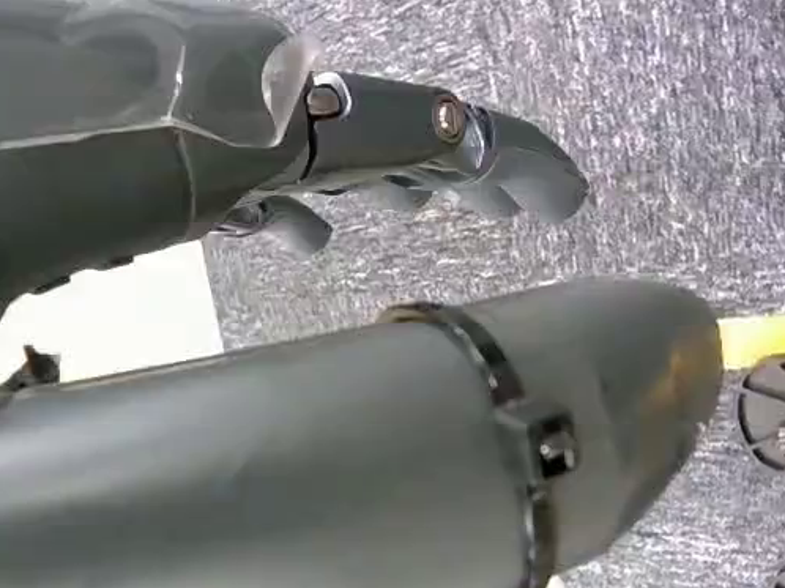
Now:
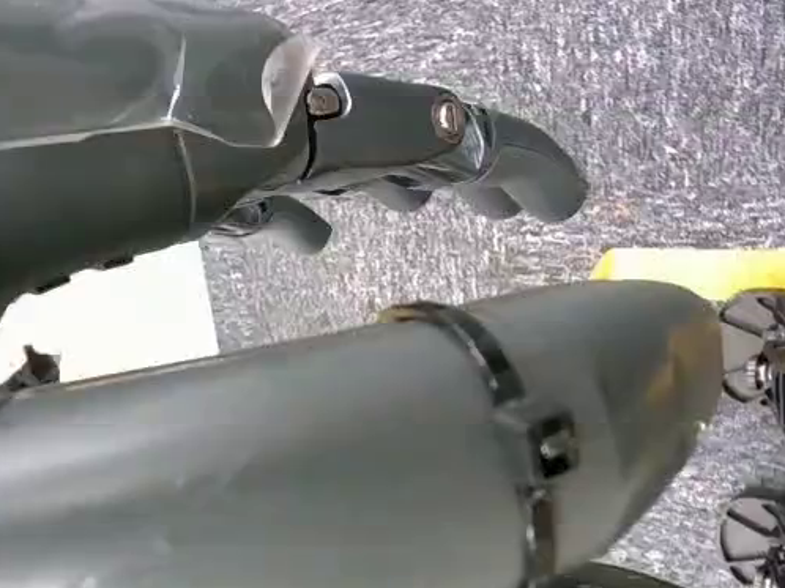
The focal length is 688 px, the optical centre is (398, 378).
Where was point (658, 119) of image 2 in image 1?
[661, 196]
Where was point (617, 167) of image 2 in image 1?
[626, 245]
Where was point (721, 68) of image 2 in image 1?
[718, 146]
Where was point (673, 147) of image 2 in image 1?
[680, 222]
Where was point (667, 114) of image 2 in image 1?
[670, 191]
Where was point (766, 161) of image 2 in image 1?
[774, 230]
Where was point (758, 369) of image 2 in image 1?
out of view
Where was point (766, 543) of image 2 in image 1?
out of view
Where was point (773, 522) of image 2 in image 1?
out of view
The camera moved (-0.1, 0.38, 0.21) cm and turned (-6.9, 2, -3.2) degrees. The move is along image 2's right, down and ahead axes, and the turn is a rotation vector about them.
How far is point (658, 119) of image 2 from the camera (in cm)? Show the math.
Same point in image 1: (661, 196)
Lens distortion: small
Corrected for the turn = (661, 196) rotated by (6.9, -2, 3.2) degrees = (656, 122)
Disparity in y = 122 − 119 = 3 px, too small to triangulate
Estimated depth ≈ 55.0 cm
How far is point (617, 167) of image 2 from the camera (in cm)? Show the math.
Same point in image 1: (626, 245)
Lens distortion: small
Corrected for the turn = (626, 245) rotated by (6.9, -2, 3.2) degrees = (616, 171)
Disparity in y = 171 − 167 = 4 px, too small to triangulate
Estimated depth ≈ 58.0 cm
